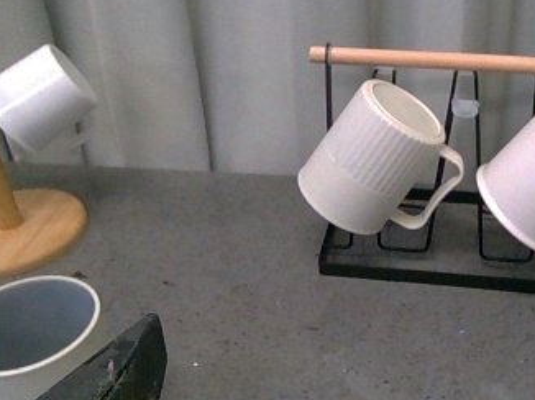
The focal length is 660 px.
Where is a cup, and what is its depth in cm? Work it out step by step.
Location: (386, 140)
Endpoints: (341, 226), (428, 109)
Span in pixels = √((428 - 341)² + (226 - 109)²) = 146 px
Actual span ≈ 11.3 cm
Depth = focal length × actual span / span in pixels = 660 × 11.3 / 146 = 51.1 cm
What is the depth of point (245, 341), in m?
0.489
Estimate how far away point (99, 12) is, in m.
0.609
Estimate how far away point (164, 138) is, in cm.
69.9
